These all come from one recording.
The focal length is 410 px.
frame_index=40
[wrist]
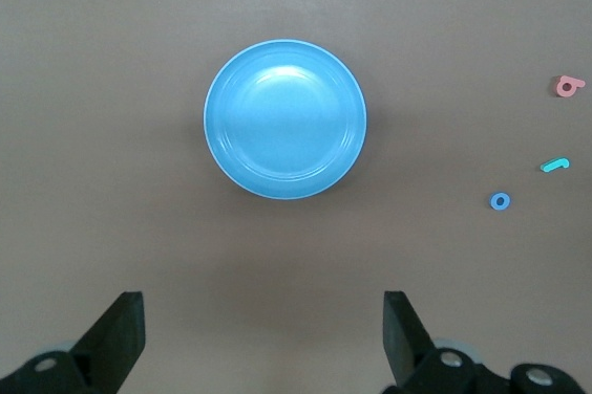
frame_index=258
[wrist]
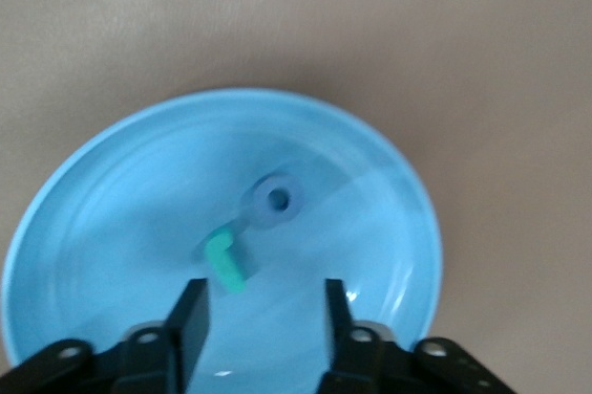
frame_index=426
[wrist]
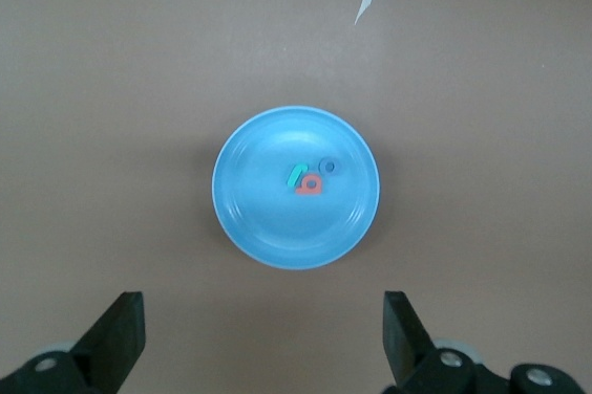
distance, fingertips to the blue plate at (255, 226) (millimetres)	343
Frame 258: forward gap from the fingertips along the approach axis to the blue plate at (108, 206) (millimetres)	22
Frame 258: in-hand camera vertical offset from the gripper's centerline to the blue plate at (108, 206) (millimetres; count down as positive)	-33
